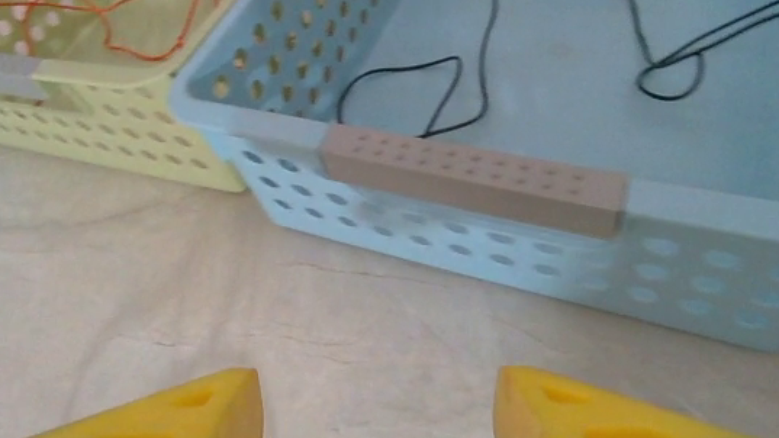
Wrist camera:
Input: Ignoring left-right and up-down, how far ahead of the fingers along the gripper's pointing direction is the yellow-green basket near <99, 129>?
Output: 6.9 inches.
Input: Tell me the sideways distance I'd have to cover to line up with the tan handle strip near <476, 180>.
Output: 1.0 inches to the right.
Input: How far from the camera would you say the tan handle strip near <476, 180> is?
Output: 5.6 inches.
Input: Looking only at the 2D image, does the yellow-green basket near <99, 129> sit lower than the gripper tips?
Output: No.
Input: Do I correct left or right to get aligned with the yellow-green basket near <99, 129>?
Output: Left.
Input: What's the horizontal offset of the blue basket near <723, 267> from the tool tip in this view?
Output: 3.5 inches to the right.
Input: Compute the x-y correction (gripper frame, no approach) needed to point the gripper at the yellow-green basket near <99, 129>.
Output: 4.9 inches to the left; 0.8 inches down.
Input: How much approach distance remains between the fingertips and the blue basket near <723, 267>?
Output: 2.1 inches.
